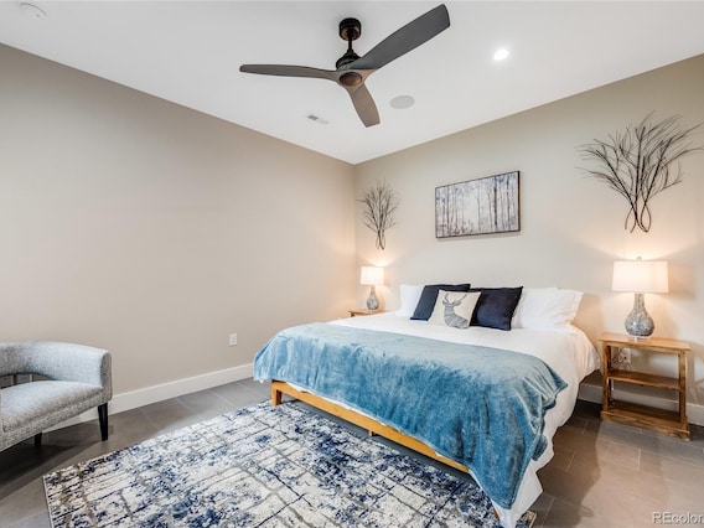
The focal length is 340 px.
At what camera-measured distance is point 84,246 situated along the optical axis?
268 centimetres

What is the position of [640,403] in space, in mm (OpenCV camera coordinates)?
(2441, 1185, 3008)

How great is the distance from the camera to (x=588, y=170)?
3.26 meters

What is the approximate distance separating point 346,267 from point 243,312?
1.83 m

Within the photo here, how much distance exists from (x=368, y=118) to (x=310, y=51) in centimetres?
64

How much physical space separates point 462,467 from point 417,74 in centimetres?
285

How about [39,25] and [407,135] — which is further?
[407,135]

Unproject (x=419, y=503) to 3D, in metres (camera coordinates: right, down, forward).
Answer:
(0.34, 1.24, 1.77)

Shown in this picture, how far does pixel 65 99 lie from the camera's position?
260cm

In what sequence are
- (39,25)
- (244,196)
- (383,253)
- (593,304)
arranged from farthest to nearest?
(383,253)
(244,196)
(593,304)
(39,25)

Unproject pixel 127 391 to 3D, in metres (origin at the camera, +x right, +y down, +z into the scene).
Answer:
(-1.99, 1.12, 2.89)

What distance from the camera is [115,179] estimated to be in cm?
286

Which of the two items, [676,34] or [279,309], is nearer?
[676,34]

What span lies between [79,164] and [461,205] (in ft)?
12.4

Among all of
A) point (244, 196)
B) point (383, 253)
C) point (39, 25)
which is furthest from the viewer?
point (383, 253)

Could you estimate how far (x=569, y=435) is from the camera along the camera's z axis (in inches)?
101

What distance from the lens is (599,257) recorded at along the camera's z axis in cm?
320

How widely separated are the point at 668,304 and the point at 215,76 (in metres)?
4.21

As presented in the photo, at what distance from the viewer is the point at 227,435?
8.07 feet

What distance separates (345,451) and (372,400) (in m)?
0.42

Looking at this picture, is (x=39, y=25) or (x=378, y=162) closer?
(x=39, y=25)

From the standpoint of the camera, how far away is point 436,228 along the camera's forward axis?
169 inches

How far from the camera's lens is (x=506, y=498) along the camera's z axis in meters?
1.55
